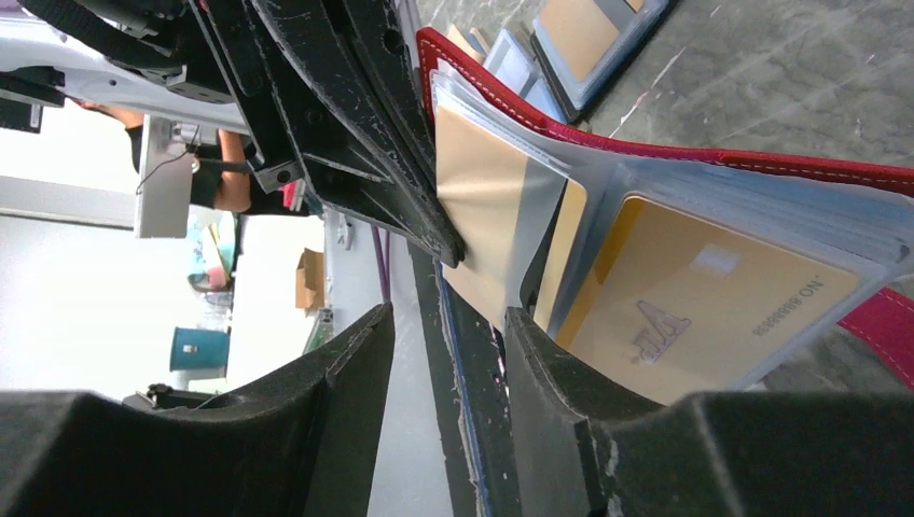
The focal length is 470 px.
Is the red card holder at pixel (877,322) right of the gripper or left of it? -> right
